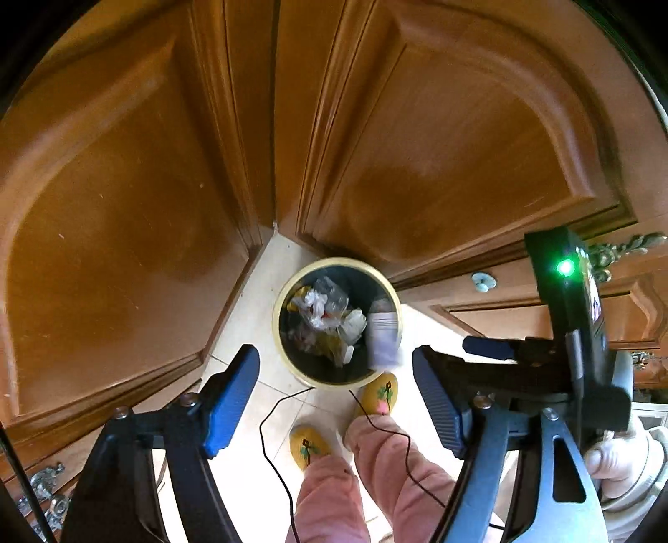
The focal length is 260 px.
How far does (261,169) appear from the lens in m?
0.32

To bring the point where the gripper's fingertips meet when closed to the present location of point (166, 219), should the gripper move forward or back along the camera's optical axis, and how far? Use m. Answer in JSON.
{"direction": "forward", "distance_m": 0.045}

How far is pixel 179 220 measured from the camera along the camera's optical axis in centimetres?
19.8

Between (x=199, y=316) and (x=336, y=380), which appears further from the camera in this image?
(x=336, y=380)

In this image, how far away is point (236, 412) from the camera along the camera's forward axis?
0.09m

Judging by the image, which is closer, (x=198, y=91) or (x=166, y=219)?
(x=198, y=91)

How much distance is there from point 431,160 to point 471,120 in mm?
68

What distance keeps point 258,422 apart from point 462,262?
629 mm

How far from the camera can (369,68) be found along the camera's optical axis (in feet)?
0.48

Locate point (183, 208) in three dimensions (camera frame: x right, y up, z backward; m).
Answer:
(-0.132, 0.066, -0.195)

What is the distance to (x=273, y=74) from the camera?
0.18m

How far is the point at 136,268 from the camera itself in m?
0.16

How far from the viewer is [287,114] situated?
0.765ft

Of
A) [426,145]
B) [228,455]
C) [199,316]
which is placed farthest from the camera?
[228,455]

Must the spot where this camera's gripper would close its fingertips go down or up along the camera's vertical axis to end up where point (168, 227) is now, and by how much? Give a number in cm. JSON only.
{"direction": "up", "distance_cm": 8.3}

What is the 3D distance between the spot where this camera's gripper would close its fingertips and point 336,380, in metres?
0.36

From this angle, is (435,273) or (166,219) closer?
(166,219)

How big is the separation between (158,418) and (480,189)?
28.4cm

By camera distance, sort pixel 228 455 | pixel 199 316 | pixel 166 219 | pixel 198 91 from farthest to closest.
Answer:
pixel 228 455, pixel 199 316, pixel 166 219, pixel 198 91

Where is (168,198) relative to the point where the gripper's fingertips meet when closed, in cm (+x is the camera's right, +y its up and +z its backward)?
(-12.7, 10.1, -3.2)

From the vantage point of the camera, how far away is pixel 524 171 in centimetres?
15.4

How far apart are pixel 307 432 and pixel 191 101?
2.353 ft

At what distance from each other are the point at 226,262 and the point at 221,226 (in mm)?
109

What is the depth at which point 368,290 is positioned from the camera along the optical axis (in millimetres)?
554

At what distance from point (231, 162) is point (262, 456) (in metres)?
0.73

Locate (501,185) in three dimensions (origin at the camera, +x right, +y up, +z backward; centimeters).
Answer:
(15.4, 8.9, -18.6)

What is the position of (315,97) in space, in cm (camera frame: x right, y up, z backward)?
(-1.5, 17.6, -19.8)
